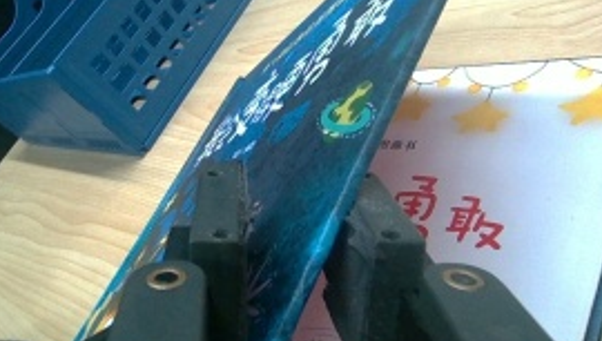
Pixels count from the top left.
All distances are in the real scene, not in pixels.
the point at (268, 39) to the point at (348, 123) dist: 261 mm
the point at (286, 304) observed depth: 80 mm
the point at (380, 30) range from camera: 136 mm
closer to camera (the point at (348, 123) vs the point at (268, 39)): the point at (348, 123)
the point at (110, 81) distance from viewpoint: 316 mm
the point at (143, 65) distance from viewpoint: 336 mm
